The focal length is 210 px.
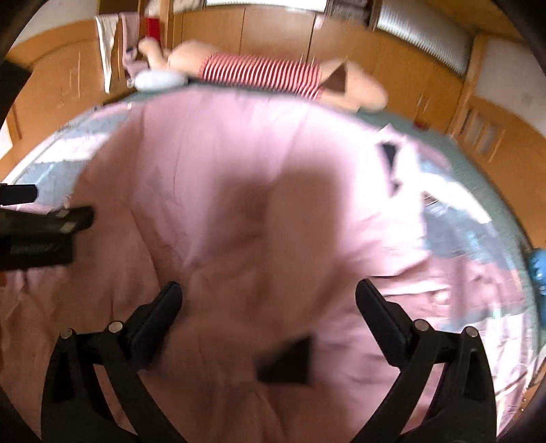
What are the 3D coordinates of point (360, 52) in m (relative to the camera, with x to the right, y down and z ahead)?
(0.495, -0.931, 0.784)

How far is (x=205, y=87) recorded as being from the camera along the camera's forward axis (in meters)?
0.764

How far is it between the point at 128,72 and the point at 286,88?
0.782 m

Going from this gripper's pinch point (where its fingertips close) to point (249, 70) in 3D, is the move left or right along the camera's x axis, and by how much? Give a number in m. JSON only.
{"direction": "left", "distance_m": 0.090}

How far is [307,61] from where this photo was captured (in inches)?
35.19

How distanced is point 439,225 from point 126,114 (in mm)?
956

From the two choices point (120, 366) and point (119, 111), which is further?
point (119, 111)

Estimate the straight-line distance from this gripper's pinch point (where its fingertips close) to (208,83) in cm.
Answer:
101.4

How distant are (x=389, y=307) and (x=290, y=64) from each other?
988 millimetres

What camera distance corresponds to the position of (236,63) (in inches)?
28.63

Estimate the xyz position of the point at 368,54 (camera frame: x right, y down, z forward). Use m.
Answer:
(0.542, -0.927, 0.781)

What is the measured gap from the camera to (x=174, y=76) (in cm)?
70.9

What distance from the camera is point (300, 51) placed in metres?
0.856

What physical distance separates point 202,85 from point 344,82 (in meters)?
0.622

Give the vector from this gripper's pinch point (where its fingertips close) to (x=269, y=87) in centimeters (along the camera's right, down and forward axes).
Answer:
(-0.2, -62.9, 65.9)

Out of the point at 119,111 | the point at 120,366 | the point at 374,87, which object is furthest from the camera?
the point at 374,87

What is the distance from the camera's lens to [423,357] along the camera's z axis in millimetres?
44

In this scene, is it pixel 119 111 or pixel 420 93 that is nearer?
pixel 119 111

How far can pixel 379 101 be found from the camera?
2.339 feet

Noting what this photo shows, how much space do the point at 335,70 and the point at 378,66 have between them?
445 mm

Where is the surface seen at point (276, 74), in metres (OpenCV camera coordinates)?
(0.031, -0.636, 0.738)

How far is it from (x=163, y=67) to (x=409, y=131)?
118.2 centimetres

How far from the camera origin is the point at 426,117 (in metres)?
0.940

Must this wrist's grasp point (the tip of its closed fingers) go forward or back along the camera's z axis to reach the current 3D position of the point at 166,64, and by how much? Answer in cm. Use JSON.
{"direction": "forward", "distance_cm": 56.4}

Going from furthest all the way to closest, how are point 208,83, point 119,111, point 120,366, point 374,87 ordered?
point 208,83 → point 374,87 → point 119,111 → point 120,366

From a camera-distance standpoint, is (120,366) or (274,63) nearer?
(120,366)

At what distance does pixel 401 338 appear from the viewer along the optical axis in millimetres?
61
